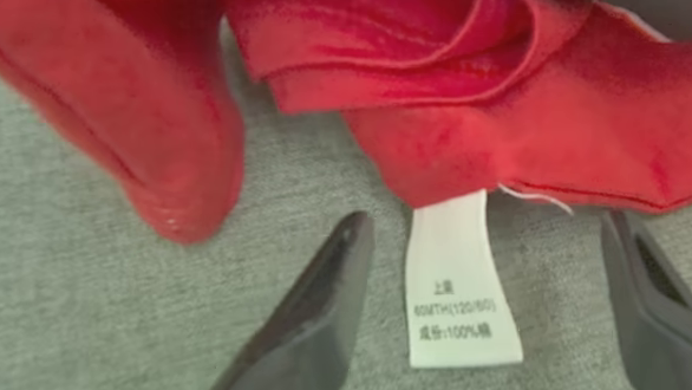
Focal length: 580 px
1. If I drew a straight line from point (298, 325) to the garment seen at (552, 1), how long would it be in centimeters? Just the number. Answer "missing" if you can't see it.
7.2
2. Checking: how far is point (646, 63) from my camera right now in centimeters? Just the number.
12.8
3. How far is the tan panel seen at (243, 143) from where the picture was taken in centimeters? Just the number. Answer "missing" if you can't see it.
missing
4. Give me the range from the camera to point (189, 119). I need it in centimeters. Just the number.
10.5
